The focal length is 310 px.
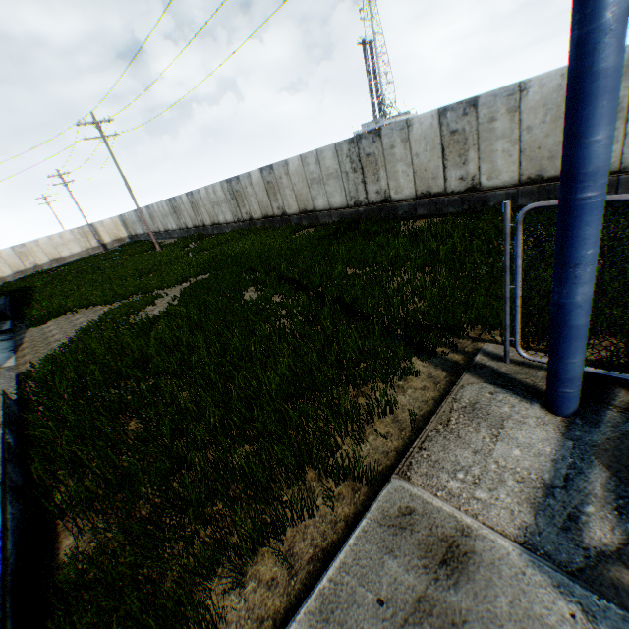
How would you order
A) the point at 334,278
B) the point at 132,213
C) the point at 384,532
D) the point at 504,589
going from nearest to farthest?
the point at 504,589, the point at 384,532, the point at 334,278, the point at 132,213

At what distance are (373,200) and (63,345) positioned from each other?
1321 centimetres

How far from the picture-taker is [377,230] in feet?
42.1

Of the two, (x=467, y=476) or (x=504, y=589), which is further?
(x=467, y=476)

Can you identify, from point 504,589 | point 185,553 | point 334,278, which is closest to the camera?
point 504,589

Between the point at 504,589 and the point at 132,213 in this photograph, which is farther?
the point at 132,213

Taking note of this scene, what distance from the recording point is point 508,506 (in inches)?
112

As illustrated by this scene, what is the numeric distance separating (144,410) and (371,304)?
503cm

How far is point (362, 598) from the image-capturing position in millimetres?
2543

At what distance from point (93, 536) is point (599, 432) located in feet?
19.4

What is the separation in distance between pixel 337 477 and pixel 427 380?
2.06m

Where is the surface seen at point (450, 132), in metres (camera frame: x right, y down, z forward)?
(4.78, -6.40, 11.05)

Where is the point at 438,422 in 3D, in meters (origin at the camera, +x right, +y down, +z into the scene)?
(1.52, 1.32, 3.85)

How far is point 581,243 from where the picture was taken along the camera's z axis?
8.61 feet

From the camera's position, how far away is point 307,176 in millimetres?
16516

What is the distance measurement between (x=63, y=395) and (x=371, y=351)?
690cm

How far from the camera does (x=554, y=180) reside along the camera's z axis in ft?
32.0

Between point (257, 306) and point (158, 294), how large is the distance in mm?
6629

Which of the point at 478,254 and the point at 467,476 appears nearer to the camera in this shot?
the point at 467,476

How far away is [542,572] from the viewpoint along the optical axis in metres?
2.39

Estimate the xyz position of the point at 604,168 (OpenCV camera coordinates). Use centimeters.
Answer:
(219, -110, 237)

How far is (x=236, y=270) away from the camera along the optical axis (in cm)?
1282

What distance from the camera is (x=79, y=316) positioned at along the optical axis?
46.2ft
